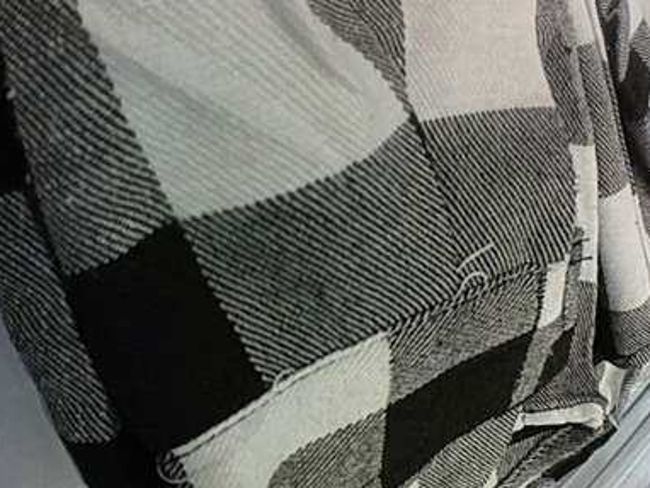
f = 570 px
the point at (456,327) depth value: 102 mm
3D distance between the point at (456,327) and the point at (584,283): 64 mm
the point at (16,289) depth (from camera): 73 mm
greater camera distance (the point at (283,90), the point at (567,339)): the point at (567,339)
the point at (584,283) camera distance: 146 mm
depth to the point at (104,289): 73 mm
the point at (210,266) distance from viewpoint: 77 mm
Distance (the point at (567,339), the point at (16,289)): 119 mm
